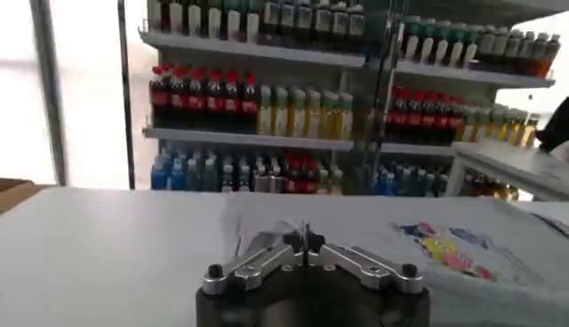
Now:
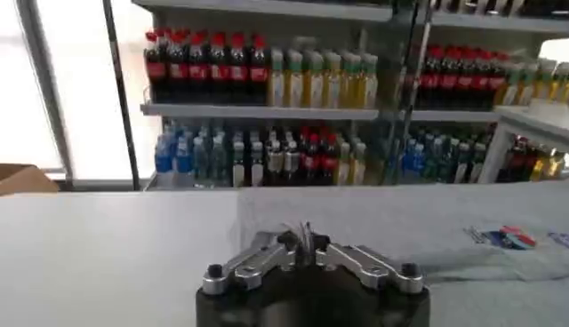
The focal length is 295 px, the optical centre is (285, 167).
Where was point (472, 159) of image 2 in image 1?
[438, 188]
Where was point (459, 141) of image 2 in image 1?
[426, 172]
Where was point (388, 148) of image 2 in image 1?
[361, 176]
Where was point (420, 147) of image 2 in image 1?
[392, 175]
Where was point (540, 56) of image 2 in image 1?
[496, 102]
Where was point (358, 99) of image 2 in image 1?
[336, 132]
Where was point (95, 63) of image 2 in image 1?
[100, 89]
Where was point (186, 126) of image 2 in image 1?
[181, 150]
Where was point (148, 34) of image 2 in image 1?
[154, 68]
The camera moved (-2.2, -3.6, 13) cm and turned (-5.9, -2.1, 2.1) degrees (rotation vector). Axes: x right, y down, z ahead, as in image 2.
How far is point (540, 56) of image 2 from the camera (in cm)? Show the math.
Match in image 1: (496, 102)
Lens distortion: small
Without the rotation = (496, 102) rotated by (5.9, 2.1, -2.1) degrees = (516, 58)
Shift in x = 516 − 540 = -24 px
Pixels from centre = 516 − 285 = 231 px
Depth = (focal length × move right − pixels from centre × move ahead) ÷ shift = (295 × (-2.2) − 231 × 13) ÷ (-24) = (-649 − 3003) ÷ (-24) = -3652 ÷ (-24) = 152.2 cm
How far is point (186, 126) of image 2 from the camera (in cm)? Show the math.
Match in image 1: (181, 150)
Lens distortion: small
Without the rotation = (181, 150) rotated by (5.9, 2.1, -2.1) degrees = (191, 123)
Shift in x = 191 − 186 = 5 px, too small to triangulate
Depth by eye ≈ 128.2 cm
